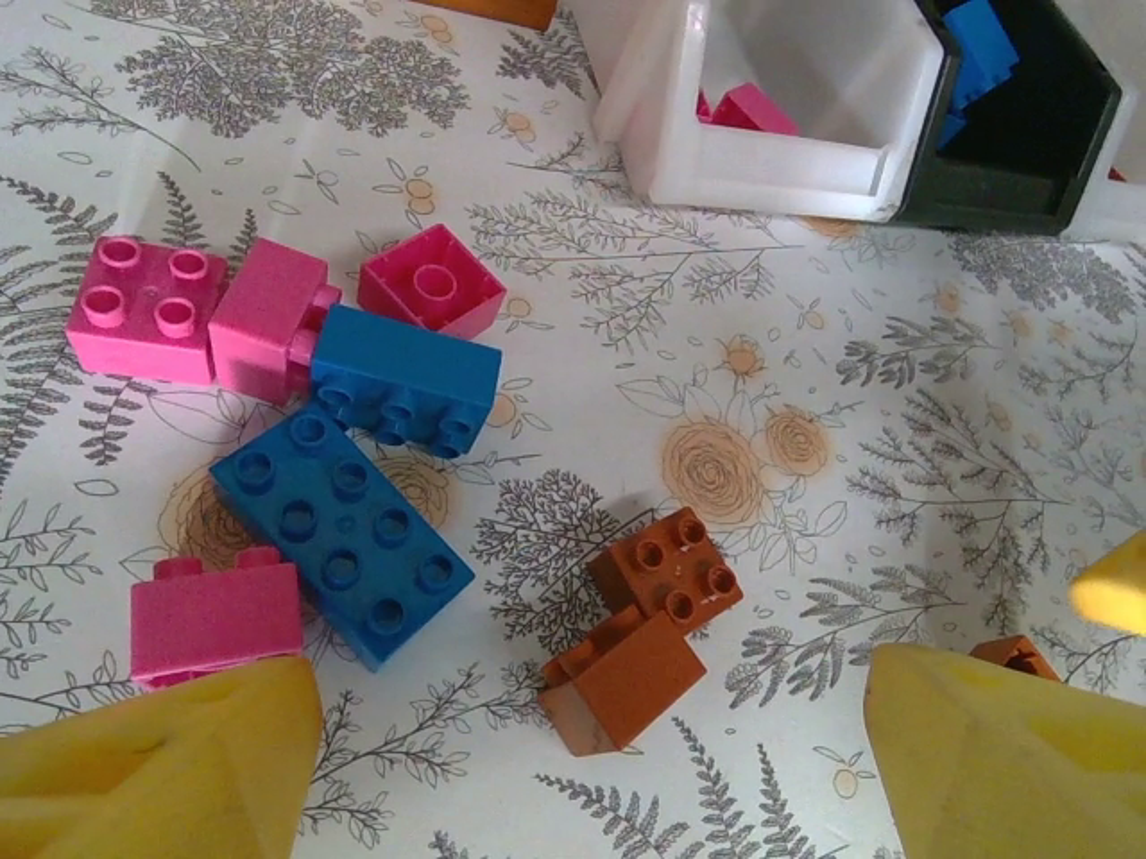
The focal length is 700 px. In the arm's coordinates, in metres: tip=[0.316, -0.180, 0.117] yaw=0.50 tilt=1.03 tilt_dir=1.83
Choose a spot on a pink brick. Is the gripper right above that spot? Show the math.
Pink brick: pixel (149, 296)
Where the gripper would land: (450, 756)
Error right in the picture ≈ -0.093 m
Error up in the picture ≈ 0.105 m
Picture right, in the arm's axes = (cos(yaw), sin(yaw)) = (cos(0.50), sin(0.50)) = (0.878, 0.479)
Picture up, in the arm's axes = (-sin(yaw), cos(yaw)) = (-0.479, 0.878)
Move = error right · picture right + error up · picture up = -0.093 · (0.878, 0.479) + 0.105 · (-0.479, 0.878) = (-0.132, 0.048) m
Target = tip + move = (0.316, -0.180) + (-0.132, 0.048) = (0.184, -0.132) m
Length of the move = √((-0.132)² + 0.048²) = 0.140 m
Lined up (within 0.02 m)? 0.140 ≥ 0.02, so no
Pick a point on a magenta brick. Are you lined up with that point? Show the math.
Magenta brick: pixel (427, 281)
Where the gripper would land: (450, 756)
Error right in the picture ≈ -0.023 m
Error up in the picture ≈ 0.131 m
Picture right, in the arm's axes = (cos(yaw), sin(yaw)) = (cos(0.50), sin(0.50)) = (0.878, 0.479)
Picture up, in the arm's axes = (-sin(yaw), cos(yaw)) = (-0.479, 0.878)
Move = error right · picture right + error up · picture up = -0.023 · (0.878, 0.479) + 0.131 · (-0.479, 0.878) = (-0.083, 0.104) m
Target = tip + move = (0.316, -0.180) + (-0.083, 0.104) = (0.233, -0.076) m
Length of the move = √((-0.083)² + 0.104²) = 0.133 m
Lined up (within 0.02 m)? 0.133 ≥ 0.02, so no
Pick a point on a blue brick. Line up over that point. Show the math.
Blue brick: pixel (305, 491)
Where the gripper would land: (450, 756)
Error right in the picture ≈ -0.045 m
Error up in the picture ≈ 0.057 m
Picture right, in the arm's axes = (cos(yaw), sin(yaw)) = (cos(0.50), sin(0.50)) = (0.878, 0.479)
Picture up, in the arm's axes = (-sin(yaw), cos(yaw)) = (-0.479, 0.878)
Move = error right · picture right + error up · picture up = -0.045 · (0.878, 0.479) + 0.057 · (-0.479, 0.878) = (-0.067, 0.028) m
Target = tip + move = (0.316, -0.180) + (-0.067, 0.028) = (0.249, -0.152) m
Length of the move = √((-0.067)² + 0.028²) = 0.073 m
Lined up before the move (within 0.02 m)? 0.073 ≥ 0.02, so no
